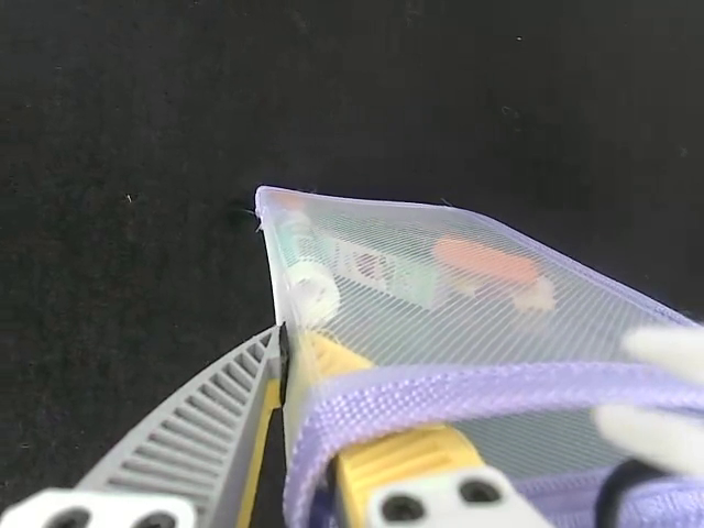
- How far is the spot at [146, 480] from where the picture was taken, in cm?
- Approximately 7.9 cm
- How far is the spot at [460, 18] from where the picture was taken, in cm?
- Approximately 26.9 cm
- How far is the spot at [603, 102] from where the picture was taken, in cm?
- Approximately 28.6 cm
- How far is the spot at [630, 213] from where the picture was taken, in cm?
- Approximately 29.4 cm
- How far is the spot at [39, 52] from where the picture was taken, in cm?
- Approximately 23.6 cm
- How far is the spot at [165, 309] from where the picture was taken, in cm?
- Approximately 25.4 cm
